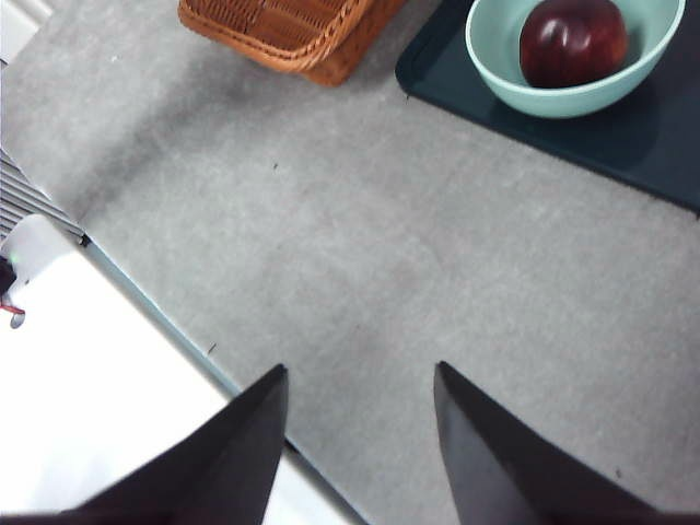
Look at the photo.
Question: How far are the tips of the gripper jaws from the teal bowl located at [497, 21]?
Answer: Around 30.3 centimeters.

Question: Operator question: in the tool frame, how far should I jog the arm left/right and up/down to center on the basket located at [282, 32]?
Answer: Left: 7.1 centimeters, up: 10.4 centimeters.

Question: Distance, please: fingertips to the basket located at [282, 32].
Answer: Around 42.4 centimeters.

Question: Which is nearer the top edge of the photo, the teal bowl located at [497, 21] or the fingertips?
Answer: The teal bowl located at [497, 21].

